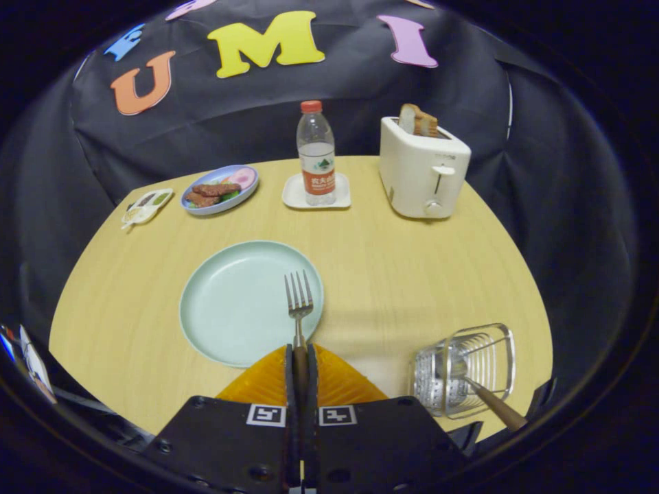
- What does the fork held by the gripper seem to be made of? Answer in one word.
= Metal
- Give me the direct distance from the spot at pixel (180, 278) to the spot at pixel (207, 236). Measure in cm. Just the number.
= 11.7
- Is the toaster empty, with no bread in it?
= No, bread is sticking out.
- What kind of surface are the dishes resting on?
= A light wood-look tabletop
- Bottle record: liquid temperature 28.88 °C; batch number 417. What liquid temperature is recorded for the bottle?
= The recorded liquid temperature for the bottle is 28.88 °C.
